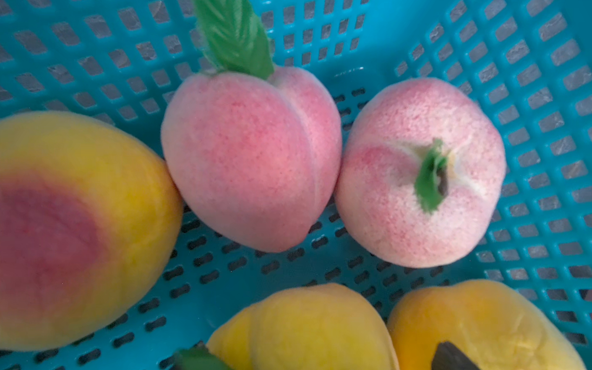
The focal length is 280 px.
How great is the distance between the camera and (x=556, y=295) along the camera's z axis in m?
0.126

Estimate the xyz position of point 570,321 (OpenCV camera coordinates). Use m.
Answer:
(0.134, 0.062, 0.123)

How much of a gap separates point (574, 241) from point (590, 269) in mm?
15

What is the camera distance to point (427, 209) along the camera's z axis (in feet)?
0.296

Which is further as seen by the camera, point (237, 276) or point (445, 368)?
point (237, 276)

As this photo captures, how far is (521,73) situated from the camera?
0.116 meters

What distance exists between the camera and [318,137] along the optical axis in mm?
105

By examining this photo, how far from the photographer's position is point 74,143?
3.66 inches

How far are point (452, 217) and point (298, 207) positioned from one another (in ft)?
0.194

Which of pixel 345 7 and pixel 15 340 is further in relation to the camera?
pixel 345 7

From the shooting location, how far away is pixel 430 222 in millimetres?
102

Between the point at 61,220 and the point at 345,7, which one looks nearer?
the point at 61,220

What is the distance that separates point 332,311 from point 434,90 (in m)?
0.088

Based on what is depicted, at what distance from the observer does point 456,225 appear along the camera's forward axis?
104mm

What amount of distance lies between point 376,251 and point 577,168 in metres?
0.089

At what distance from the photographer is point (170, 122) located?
0.323ft

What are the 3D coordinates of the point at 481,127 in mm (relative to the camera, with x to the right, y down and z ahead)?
(76, -22, 109)
